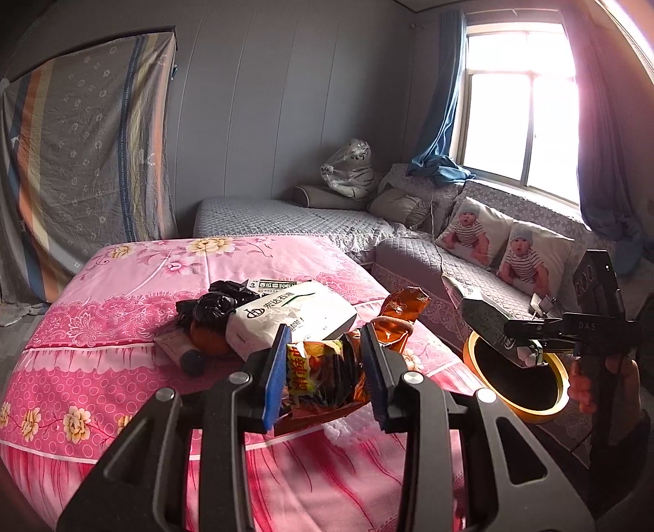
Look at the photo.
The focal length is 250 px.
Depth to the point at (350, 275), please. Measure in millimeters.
~534mm
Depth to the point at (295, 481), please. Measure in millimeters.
~155mm
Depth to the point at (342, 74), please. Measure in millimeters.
~1774mm
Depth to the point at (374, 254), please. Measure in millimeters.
~1373mm
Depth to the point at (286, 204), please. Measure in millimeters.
~1870mm
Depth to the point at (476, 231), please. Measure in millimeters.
~1243mm
